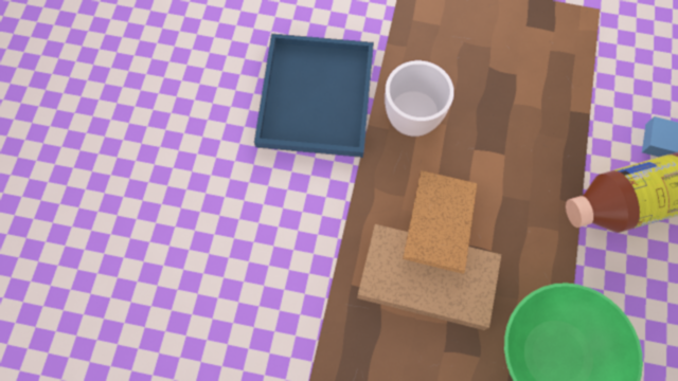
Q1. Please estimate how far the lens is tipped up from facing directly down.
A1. 20 degrees

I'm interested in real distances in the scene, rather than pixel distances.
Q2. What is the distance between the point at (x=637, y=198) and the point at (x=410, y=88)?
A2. 267 millimetres

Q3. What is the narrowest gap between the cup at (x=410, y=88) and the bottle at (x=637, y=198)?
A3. 155 millimetres

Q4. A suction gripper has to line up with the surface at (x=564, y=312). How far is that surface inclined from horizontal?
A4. 43 degrees

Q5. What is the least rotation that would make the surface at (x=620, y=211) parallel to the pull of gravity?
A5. 42 degrees

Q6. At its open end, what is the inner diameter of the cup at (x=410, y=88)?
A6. 65 millimetres

